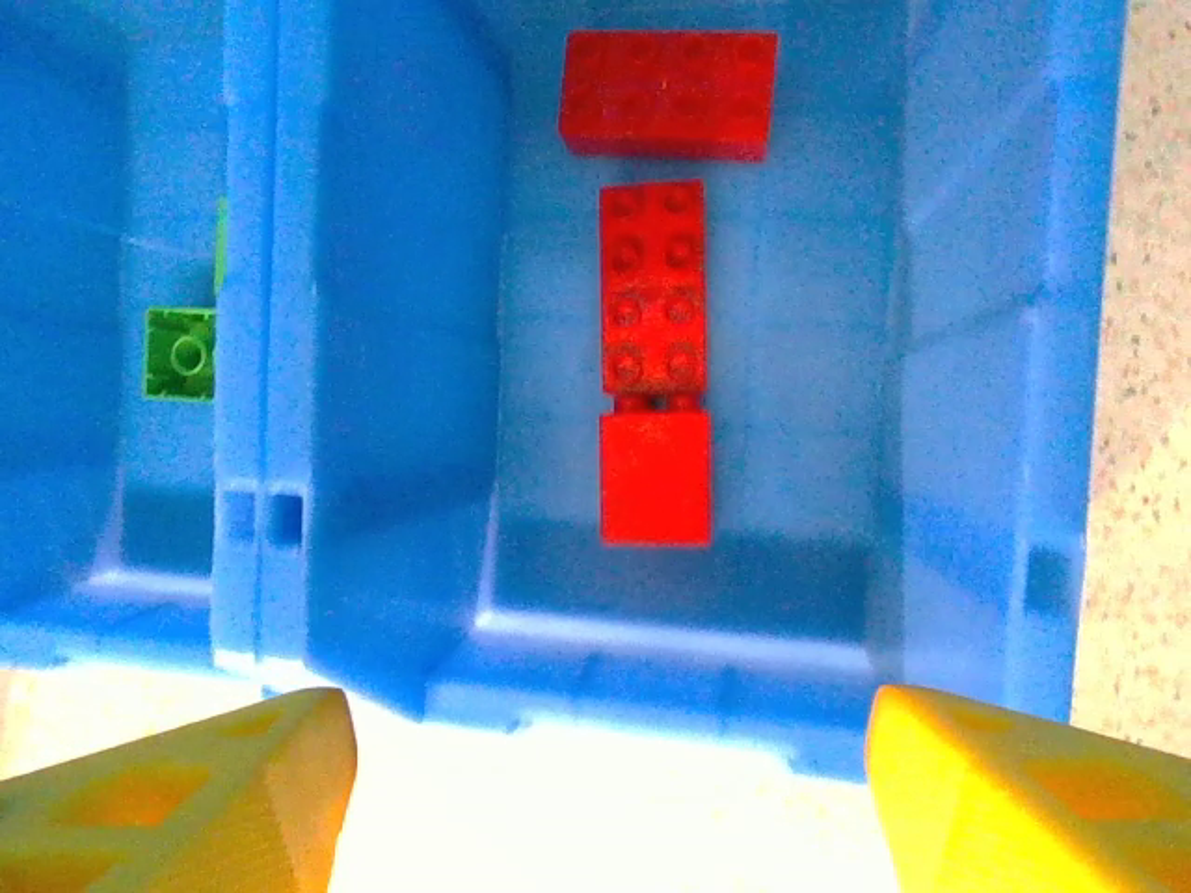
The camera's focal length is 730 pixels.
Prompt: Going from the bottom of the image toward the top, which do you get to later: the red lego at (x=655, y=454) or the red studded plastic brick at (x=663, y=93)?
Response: the red studded plastic brick

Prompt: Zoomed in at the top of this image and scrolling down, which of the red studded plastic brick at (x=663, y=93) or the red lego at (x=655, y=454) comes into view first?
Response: the red studded plastic brick

